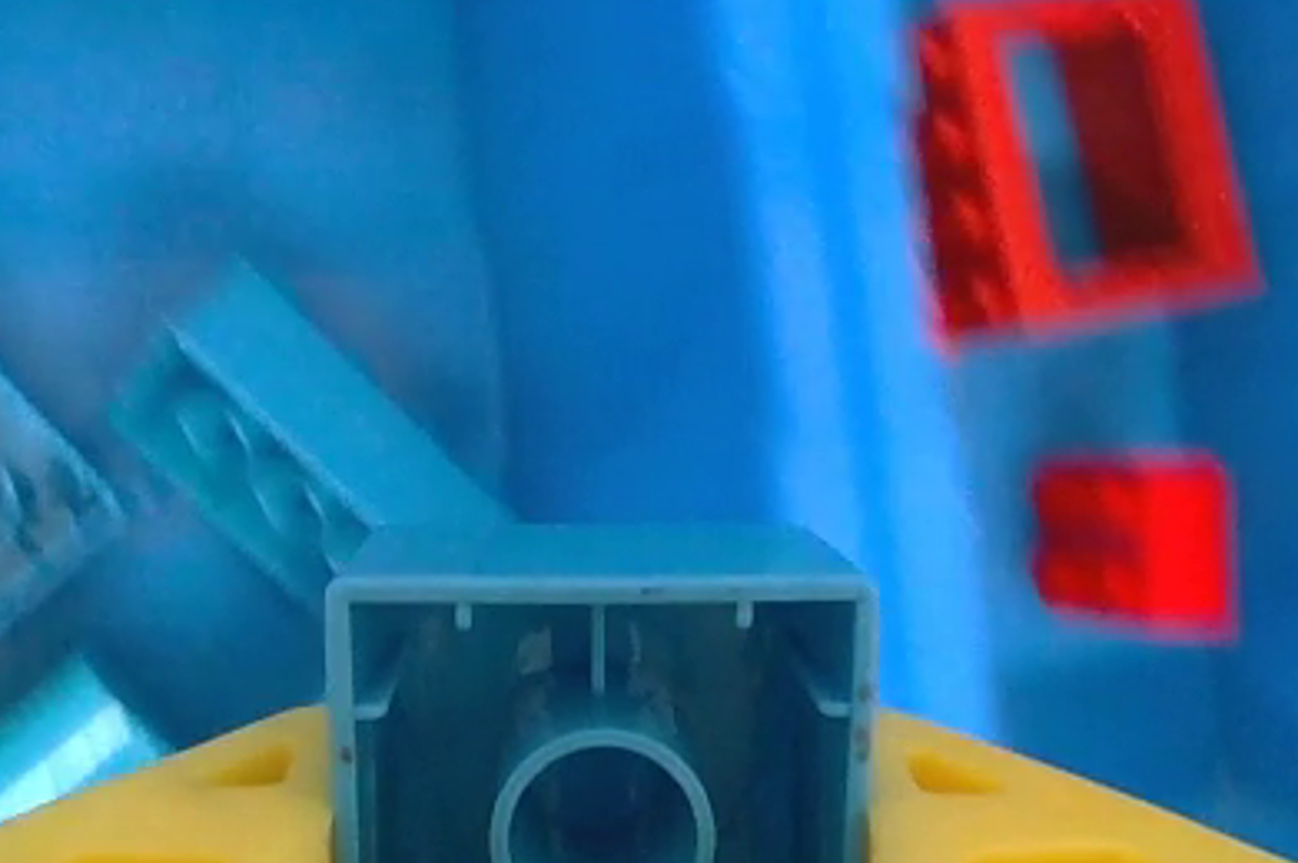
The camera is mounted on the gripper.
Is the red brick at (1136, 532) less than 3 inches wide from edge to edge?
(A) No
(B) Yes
(B) Yes
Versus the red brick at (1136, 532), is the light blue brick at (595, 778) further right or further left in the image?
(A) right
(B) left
(B) left
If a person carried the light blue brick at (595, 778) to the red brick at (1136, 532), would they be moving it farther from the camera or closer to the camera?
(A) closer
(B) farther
(B) farther
